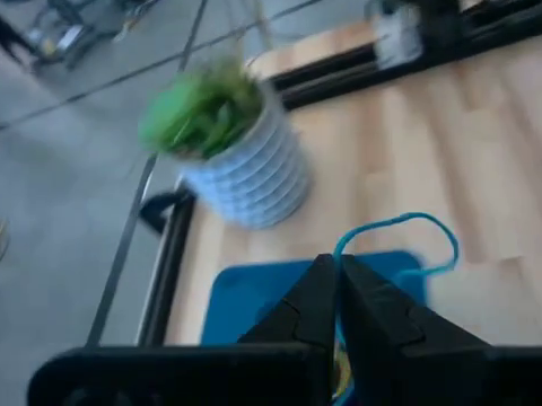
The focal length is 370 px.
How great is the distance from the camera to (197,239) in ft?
1.561

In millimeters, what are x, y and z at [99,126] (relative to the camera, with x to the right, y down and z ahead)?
(-1234, -553, 2765)

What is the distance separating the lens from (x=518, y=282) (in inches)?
11.03

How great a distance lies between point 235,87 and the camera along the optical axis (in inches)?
13.69

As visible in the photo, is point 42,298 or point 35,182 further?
point 35,182

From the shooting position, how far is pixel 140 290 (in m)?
1.665

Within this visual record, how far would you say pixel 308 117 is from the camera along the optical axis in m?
0.513

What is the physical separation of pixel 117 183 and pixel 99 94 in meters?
1.253

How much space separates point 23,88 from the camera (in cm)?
399.8

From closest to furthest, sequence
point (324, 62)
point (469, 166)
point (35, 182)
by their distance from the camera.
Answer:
point (469, 166) < point (324, 62) < point (35, 182)

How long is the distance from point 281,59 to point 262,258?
36.3 centimetres

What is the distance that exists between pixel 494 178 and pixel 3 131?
416.2 centimetres

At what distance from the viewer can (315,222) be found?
40.7 cm

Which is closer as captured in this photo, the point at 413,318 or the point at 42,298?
the point at 413,318

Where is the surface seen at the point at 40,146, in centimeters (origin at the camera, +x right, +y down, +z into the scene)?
(-178.8, -44.3, 299.6)

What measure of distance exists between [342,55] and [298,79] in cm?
7.3

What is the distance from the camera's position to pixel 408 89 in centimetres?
45.7
